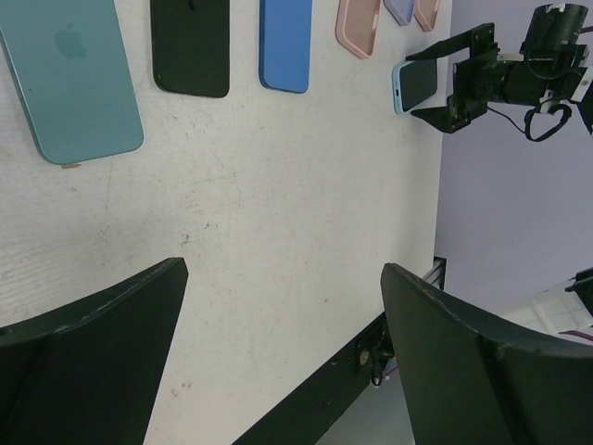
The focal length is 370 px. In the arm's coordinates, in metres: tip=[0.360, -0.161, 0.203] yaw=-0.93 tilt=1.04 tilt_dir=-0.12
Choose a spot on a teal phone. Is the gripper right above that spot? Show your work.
Teal phone: at (65, 51)
Where the gripper would land: (97, 214)
Gap right in the picture ≈ -0.012 m
Gap up in the picture ≈ 0.109 m
Picture right, in the arm's axes = (cos(yaw), sin(yaw)) = (cos(-0.93), sin(-0.93)) = (0.598, -0.802)
Picture up, in the arm's axes = (-sin(yaw), cos(yaw)) = (0.802, 0.598)
Move = gap right * picture right + gap up * picture up = -0.012 * (0.598, -0.802) + 0.109 * (0.802, 0.598) = (0.080, 0.075) m
New position = tip + move = (0.360, -0.161) + (0.080, 0.075) = (0.440, -0.086) m
Length of the move = sqrt(0.080^2 + 0.075^2) = 0.110 m
Lined up (within 0.02 m)? 0.110 >= 0.02, so no
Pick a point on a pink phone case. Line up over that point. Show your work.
Pink phone case: at (357, 14)
Where the gripper would land: (97, 214)
Gap right in the picture ≈ 0.327 m
Gap up in the picture ≈ 0.215 m
Picture right, in the arm's axes = (cos(yaw), sin(yaw)) = (cos(-0.93), sin(-0.93)) = (0.598, -0.802)
Picture up, in the arm's axes = (-sin(yaw), cos(yaw)) = (0.802, 0.598)
Move = gap right * picture right + gap up * picture up = 0.327 * (0.598, -0.802) + 0.215 * (0.802, 0.598) = (0.368, -0.134) m
New position = tip + move = (0.360, -0.161) + (0.368, -0.134) = (0.728, -0.295) m
Length of the move = sqrt(0.368^2 + (-0.134)^2) = 0.392 m
Lined up already (within 0.02 m)? 0.392 >= 0.02, so no
